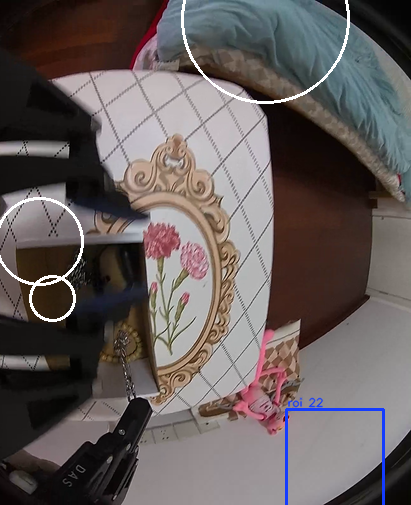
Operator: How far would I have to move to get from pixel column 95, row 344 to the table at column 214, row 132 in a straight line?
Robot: Straight line: 276 millimeters.
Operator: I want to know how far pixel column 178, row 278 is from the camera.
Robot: It's about 247 millimeters away.
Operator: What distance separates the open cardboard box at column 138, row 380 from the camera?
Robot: Around 195 millimeters.
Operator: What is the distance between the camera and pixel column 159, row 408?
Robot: Pixel column 159, row 408 sits about 265 millimeters away.
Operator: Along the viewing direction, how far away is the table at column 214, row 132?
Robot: It's roughly 235 millimeters from the lens.
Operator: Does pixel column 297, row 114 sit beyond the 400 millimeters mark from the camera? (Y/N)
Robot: Y
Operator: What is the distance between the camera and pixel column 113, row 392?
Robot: I'd say 169 millimeters.
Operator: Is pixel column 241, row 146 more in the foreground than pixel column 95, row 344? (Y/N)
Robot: N
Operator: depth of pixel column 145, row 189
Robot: Roughly 216 millimeters from the viewpoint.
